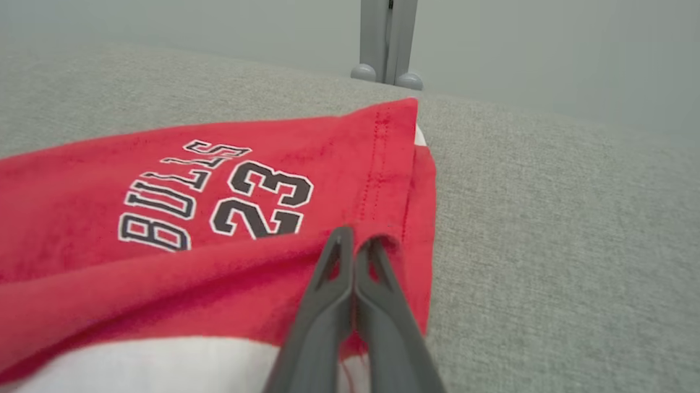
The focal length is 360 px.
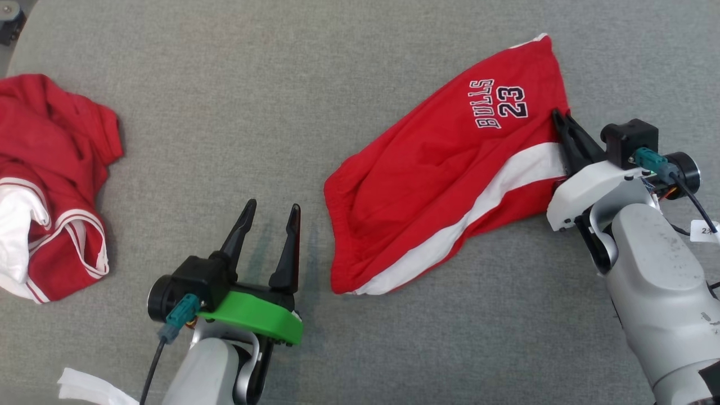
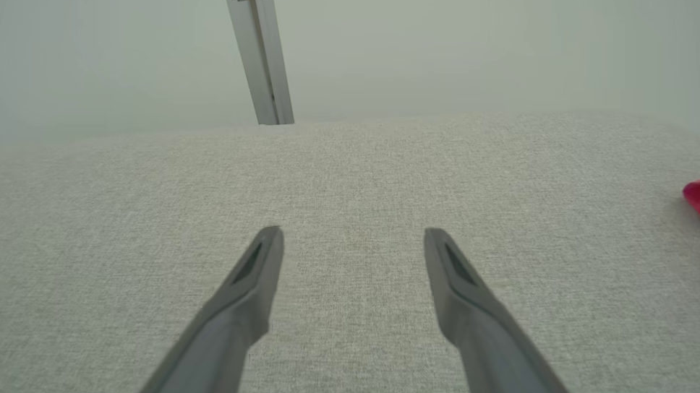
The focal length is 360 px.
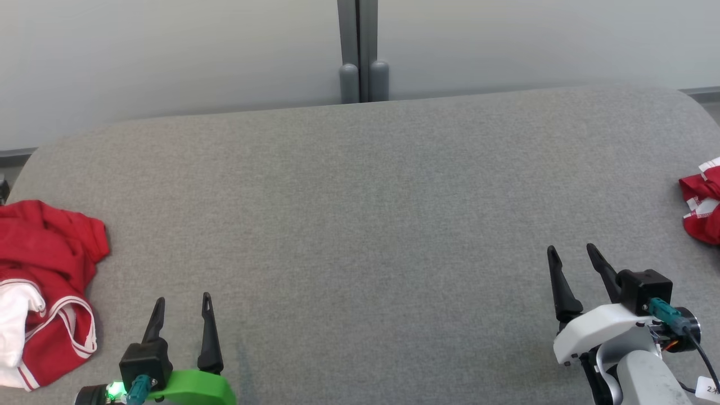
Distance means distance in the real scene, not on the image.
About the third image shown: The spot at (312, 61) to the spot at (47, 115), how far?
That's roughly 56.5 centimeters.
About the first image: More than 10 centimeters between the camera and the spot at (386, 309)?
No
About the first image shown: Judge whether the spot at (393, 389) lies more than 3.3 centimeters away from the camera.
Yes
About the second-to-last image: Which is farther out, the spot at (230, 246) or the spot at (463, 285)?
I think the spot at (230, 246).
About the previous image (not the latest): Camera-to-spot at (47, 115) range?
Maybe 71.3 centimeters.
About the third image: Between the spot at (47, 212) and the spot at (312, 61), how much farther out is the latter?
The spot at (312, 61) is 37.2 centimeters farther back.
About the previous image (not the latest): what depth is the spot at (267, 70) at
I'd estimate 67.6 centimeters.
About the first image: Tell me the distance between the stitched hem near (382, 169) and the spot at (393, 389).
approx 10.5 centimeters
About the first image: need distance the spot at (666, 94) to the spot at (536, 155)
40.0 centimeters or so.
